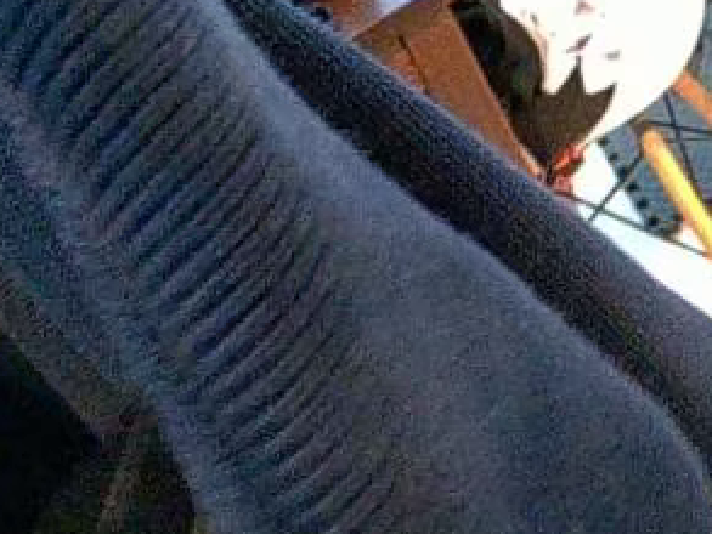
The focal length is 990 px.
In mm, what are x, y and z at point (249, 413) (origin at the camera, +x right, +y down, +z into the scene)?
(-6, 9, 60)

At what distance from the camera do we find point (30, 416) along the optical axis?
0.10 meters

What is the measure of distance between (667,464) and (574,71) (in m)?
0.83

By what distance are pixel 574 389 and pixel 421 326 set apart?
0.01m

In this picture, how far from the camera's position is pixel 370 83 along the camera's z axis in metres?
0.09

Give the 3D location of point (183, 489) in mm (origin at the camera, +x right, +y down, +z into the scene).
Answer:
(-12, 16, 75)

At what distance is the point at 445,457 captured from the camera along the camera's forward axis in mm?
63

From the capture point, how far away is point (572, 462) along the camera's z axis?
0.07 meters

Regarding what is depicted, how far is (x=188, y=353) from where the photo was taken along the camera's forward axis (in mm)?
60

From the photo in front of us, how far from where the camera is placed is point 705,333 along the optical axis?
3.95 inches

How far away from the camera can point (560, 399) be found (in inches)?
2.73

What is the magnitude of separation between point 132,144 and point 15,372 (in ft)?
0.15

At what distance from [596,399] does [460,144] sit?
0.107 ft

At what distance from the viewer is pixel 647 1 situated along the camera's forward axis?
0.86 m

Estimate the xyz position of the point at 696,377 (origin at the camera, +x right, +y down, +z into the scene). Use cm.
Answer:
(3.4, 1.1, 9.7)

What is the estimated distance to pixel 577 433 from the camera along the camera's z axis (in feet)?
0.23
